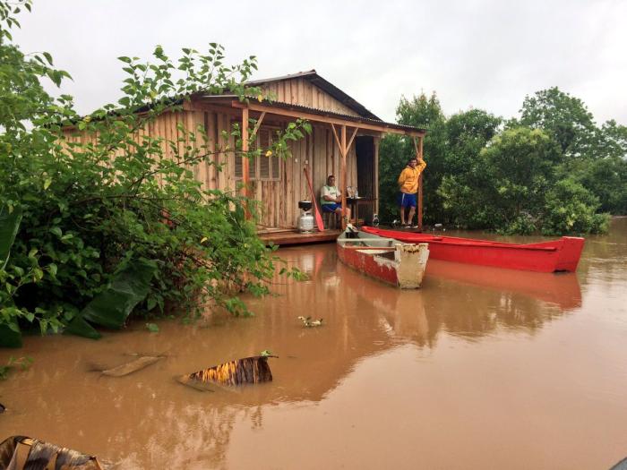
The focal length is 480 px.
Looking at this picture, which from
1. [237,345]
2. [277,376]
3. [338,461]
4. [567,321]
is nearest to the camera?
[338,461]

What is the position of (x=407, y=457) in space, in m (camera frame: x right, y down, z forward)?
(0.47, 1.11, 2.38)

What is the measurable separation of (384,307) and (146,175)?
300 centimetres

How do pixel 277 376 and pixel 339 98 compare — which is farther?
pixel 339 98

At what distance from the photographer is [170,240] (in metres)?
4.39

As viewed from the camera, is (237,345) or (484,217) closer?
(237,345)

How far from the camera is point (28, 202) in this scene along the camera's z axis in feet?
13.2

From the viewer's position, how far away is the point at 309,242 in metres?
11.9

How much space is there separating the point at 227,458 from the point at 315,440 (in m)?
0.47

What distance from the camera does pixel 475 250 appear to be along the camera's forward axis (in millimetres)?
8430

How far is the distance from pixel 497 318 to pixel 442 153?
40.4 ft

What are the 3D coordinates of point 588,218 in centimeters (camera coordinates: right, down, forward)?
(819, -48, 1422)

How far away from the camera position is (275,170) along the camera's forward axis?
488 inches

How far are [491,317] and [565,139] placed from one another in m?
30.7

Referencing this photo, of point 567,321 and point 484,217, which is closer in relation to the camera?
point 567,321

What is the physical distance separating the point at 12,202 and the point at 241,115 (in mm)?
8290

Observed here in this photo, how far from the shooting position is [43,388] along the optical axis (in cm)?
319

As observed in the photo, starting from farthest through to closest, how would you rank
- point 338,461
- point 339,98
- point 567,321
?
point 339,98 → point 567,321 → point 338,461

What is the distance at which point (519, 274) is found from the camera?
25.0ft

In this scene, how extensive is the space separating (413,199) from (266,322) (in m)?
10.8

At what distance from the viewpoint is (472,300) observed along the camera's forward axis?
5.92 meters

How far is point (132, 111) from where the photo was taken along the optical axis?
4152 millimetres

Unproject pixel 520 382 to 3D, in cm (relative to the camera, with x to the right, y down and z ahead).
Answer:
(144, 103, 331)
